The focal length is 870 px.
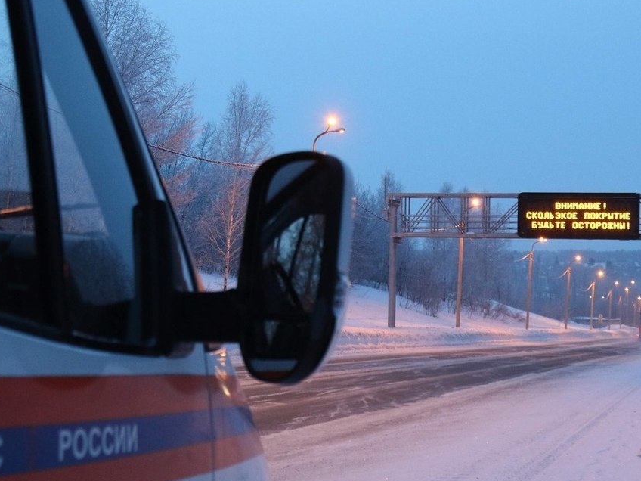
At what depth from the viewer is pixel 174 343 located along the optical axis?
1827 millimetres

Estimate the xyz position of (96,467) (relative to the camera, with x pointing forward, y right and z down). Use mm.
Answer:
(1661, -418, 425)

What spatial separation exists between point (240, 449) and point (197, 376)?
347 mm

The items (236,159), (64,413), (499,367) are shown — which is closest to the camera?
(64,413)

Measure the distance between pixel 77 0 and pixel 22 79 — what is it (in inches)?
8.6

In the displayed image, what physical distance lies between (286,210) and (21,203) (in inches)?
22.4

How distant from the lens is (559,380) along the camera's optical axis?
19.6 meters

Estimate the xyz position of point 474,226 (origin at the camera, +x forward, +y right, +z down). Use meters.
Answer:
(39.62, 7.07, -0.64)

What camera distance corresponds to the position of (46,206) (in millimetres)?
1719

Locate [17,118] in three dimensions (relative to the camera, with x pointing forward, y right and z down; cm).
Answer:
(189, -65, -26)

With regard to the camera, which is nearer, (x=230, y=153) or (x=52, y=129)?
(x=52, y=129)

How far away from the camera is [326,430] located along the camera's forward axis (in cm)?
1059

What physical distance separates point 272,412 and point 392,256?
28765 millimetres

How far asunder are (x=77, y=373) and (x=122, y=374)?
0.49 ft

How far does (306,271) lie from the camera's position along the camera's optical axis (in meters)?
1.84

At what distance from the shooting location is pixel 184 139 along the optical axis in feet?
92.9

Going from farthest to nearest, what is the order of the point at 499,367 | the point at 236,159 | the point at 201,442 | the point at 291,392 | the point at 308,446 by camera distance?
the point at 236,159, the point at 499,367, the point at 291,392, the point at 308,446, the point at 201,442

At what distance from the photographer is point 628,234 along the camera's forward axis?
114 feet

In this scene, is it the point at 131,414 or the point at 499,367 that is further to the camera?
the point at 499,367

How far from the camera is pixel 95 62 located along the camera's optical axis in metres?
1.91

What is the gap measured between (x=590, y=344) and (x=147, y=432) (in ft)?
163

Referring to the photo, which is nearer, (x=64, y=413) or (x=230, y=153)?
(x=64, y=413)

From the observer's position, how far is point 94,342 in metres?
1.72
